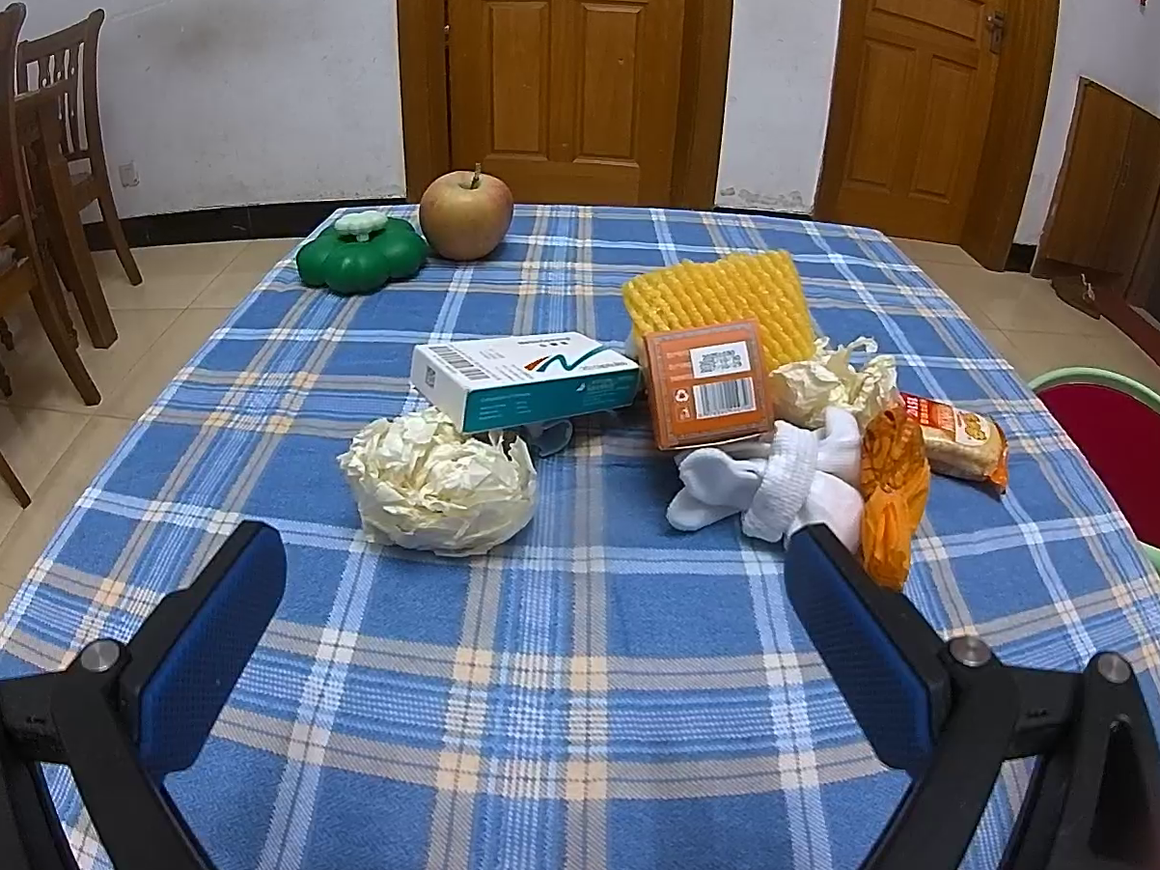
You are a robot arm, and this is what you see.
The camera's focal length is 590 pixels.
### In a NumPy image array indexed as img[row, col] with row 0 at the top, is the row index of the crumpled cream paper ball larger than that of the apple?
yes

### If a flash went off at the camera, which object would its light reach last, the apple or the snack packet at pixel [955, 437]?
the apple

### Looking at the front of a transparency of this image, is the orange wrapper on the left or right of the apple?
right

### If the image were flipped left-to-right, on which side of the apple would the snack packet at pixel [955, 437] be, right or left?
left

